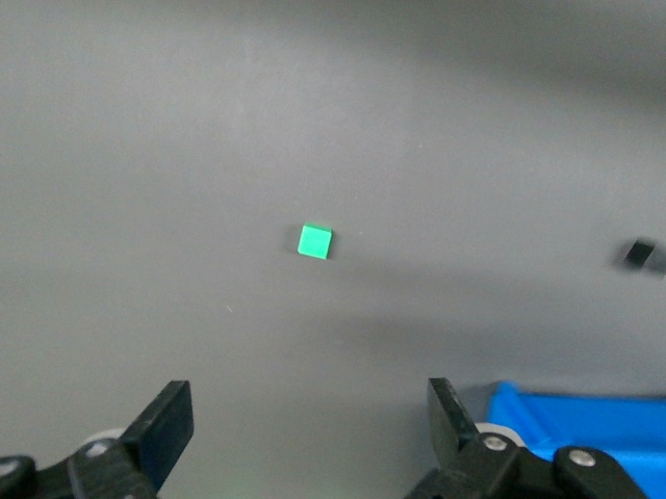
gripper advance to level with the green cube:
0.372 meters
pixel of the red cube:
red cube not found
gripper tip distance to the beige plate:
not visible
